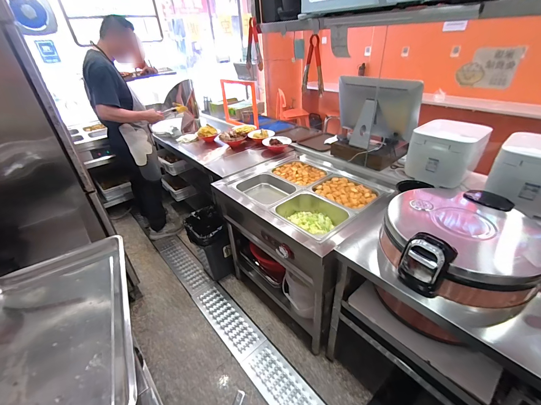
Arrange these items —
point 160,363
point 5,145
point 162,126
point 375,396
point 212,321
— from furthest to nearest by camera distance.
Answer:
1. point 162,126
2. point 212,321
3. point 160,363
4. point 375,396
5. point 5,145

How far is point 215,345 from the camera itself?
149.4cm

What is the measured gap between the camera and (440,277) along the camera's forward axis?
74.9 centimetres

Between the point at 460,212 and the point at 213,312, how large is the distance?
1459mm

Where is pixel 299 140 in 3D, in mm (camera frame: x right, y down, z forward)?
(224, -470, 1961)

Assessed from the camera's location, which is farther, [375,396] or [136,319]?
[136,319]

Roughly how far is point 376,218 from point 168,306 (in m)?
1.44

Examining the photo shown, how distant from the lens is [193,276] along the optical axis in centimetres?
194.1

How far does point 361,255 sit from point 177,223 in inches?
77.57

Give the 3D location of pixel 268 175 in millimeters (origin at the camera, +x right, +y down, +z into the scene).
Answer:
(-10, -161, 1530)

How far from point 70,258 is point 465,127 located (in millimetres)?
1837

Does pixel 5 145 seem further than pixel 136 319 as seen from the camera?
No

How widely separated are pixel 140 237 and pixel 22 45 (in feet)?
5.60

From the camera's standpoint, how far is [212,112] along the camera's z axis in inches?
106.49

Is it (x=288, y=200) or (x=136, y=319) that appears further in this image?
(x=136, y=319)

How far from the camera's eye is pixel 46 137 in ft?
3.82

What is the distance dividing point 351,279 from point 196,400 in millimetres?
999

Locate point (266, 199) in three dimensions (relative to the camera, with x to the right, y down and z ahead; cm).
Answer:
(-2.5, -2.0, 159.6)

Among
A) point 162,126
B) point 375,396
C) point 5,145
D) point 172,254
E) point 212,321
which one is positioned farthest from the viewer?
point 162,126

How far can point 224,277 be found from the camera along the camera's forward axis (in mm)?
1906

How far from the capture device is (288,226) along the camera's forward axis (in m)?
1.13

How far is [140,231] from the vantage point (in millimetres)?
2490

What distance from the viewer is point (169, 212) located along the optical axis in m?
2.70
